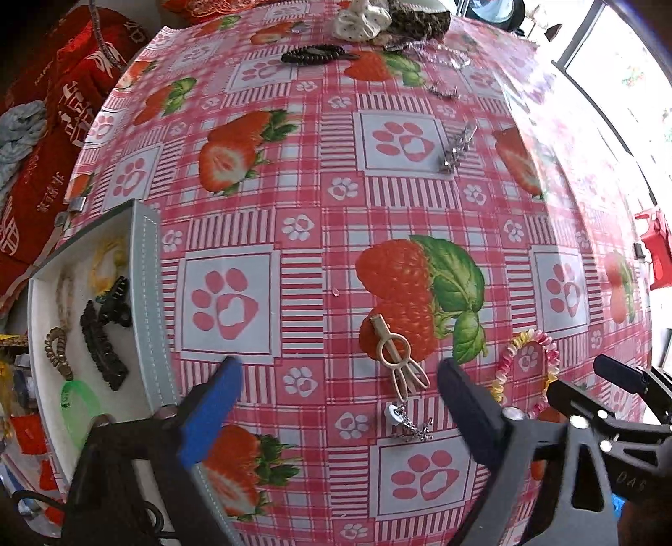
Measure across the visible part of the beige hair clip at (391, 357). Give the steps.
Physical span: about 2.0 cm
Edge pixels: (381, 363), (411, 347)
Apparent span = sqrt((411 - 381)^2 + (363 - 347)^2) = 34 px
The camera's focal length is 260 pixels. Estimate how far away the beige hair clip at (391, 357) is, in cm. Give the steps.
Depth = focal length * physical span / apparent span = 260 * 2.0 / 34 = 15.3 cm
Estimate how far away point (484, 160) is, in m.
0.172
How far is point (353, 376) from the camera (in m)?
0.144
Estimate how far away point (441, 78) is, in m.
0.193
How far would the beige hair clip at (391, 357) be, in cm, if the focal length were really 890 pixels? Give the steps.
Depth = focal length * physical span / apparent span = 890 * 2.0 / 34 = 52.4 cm
